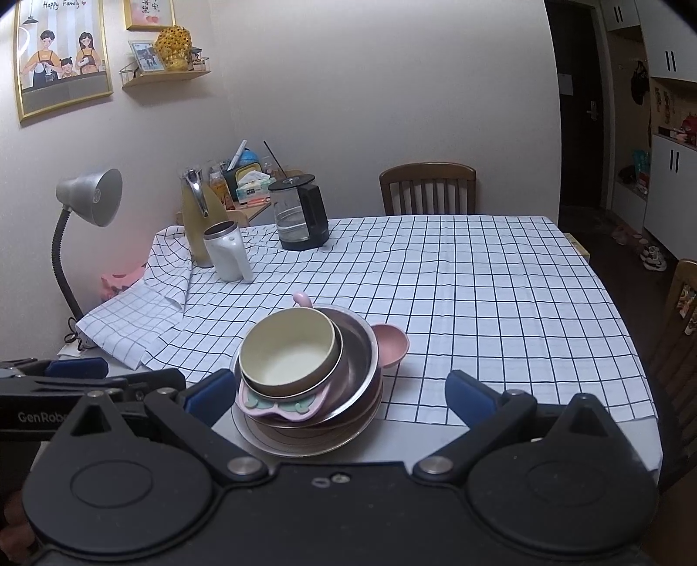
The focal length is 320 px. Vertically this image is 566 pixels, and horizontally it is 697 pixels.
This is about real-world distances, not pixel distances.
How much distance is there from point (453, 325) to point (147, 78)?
4.221 ft

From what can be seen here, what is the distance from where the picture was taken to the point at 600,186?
7.535 ft

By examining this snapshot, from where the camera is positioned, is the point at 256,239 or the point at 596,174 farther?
the point at 596,174

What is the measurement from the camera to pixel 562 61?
1766mm

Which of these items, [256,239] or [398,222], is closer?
[398,222]

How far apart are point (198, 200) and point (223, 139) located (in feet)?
2.990

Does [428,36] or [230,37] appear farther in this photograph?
[230,37]

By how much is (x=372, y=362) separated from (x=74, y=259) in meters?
0.979

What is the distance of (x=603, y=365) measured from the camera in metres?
0.356

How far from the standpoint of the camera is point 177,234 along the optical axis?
0.990 meters

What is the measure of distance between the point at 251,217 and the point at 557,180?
1.389 metres

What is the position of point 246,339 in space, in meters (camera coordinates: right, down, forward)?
(-0.113, 0.049, 0.369)

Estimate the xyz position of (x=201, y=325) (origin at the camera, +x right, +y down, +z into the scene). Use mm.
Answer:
(-297, 57, 638)

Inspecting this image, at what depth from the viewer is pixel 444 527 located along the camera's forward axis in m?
0.041

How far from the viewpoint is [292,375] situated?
360mm

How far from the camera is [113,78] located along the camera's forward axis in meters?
0.742

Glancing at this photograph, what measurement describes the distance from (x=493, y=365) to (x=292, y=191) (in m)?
0.601

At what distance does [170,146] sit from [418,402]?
4.368 feet

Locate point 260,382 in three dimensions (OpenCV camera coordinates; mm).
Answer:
(-91, 94, 346)

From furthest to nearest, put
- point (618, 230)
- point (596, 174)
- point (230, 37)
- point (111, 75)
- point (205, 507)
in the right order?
point (596, 174), point (618, 230), point (230, 37), point (111, 75), point (205, 507)

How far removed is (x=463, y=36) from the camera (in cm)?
99.1

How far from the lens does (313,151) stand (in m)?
1.488

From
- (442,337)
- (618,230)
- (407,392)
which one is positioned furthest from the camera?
(618,230)
